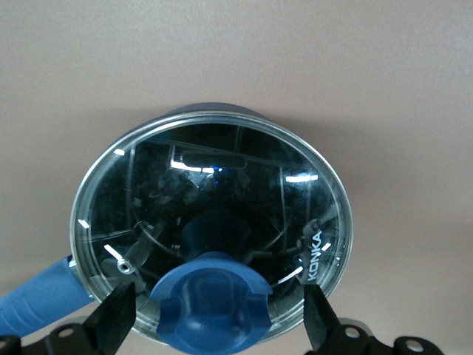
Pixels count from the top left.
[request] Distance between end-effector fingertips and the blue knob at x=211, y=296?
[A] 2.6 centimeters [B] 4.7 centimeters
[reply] A
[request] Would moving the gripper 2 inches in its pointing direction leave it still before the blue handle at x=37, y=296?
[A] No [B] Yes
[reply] A
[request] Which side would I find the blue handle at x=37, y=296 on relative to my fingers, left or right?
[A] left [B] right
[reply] A
